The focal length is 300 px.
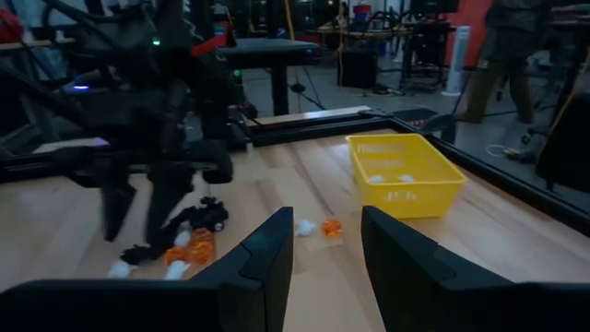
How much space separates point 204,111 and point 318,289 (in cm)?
38.9

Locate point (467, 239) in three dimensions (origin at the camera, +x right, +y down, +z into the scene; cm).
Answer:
(18.6, 7.9, 32.6)

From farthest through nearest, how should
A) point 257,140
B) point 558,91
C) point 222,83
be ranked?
point 558,91, point 257,140, point 222,83

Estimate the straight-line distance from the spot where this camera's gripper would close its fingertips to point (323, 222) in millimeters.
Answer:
241

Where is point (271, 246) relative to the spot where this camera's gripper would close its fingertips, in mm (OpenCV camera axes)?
(-17, 1, -36)

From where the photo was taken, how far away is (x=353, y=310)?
0.827 ft

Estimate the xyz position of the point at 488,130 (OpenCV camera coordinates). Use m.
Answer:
(1.842, -0.356, 2.884)

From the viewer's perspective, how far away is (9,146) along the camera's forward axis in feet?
7.025

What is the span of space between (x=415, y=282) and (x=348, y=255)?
25.4cm

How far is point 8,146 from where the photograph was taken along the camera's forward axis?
213.8 cm

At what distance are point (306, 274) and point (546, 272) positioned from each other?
227 millimetres

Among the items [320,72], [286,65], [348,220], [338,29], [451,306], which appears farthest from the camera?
[320,72]

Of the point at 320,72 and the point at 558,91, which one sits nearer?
the point at 558,91

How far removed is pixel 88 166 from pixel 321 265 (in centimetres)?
26.8

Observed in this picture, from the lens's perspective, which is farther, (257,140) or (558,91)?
(558,91)

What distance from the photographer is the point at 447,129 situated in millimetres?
575

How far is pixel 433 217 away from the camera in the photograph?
0.363 m

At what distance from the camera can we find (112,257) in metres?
0.315

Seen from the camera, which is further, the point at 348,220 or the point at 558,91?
the point at 558,91

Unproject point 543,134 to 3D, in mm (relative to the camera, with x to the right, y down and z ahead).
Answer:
(2010, -270, 2428)

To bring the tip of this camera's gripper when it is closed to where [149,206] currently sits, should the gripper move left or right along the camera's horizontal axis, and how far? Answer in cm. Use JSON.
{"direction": "left", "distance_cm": 16.0}

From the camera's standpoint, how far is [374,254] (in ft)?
0.296

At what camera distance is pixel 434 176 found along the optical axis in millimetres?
393

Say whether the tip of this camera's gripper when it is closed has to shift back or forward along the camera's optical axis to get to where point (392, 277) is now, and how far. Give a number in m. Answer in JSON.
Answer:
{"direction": "back", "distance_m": 0.031}

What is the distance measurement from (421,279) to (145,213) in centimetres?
39.8

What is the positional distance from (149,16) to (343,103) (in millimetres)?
3638

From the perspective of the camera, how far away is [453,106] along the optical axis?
142.54 inches
